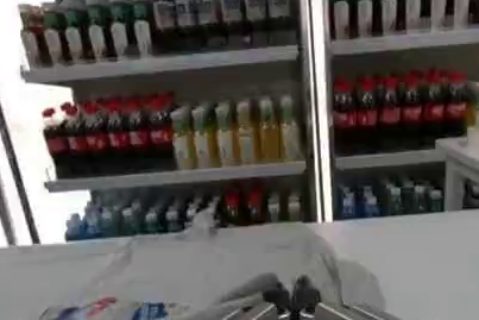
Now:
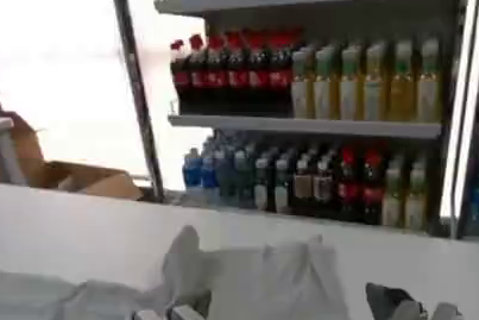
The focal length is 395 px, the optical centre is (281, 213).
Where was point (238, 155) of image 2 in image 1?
[125, 212]
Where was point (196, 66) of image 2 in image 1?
[73, 130]
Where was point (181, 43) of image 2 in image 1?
[52, 111]
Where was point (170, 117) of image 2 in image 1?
[47, 183]
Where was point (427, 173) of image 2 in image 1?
[301, 203]
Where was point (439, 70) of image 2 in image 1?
[296, 119]
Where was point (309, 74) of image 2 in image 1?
[187, 130]
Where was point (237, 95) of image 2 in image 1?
[117, 156]
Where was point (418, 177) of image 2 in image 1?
[295, 208]
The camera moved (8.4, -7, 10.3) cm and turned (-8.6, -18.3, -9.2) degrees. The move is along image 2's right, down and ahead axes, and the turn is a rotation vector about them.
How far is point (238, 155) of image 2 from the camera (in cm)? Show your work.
Match in image 1: (125, 212)
Lens distortion: small
Without the rotation = (125, 212) rotated by (8.6, 18.3, 9.2) degrees = (264, 140)
Shift in x = 264 - 238 = 26 px
Pixels from centre = 264 - 281 = -17 px
Depth = (focal length * move right - pixels from centre * move ahead) / shift = (395 * 8.4 - (-17) * 10.3) / 26 = (3318 - (-175.1)) / 26 = 3493.1 / 26 = 134.3 cm
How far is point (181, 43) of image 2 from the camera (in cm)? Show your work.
Match in image 1: (52, 111)
Lens distortion: small
Without the rotation = (52, 111) rotated by (8.6, 18.3, 9.2) degrees = (212, 36)
Shift in x = 212 - 181 = 31 px
Pixels from centre = 212 - 281 = -69 px
Depth = (focal length * move right - pixels from centre * move ahead) / shift = (395 * 8.4 - (-69) * 10.3) / 31 = (3318 - (-710.7)) / 31 = 4028.7 / 31 = 130.0 cm
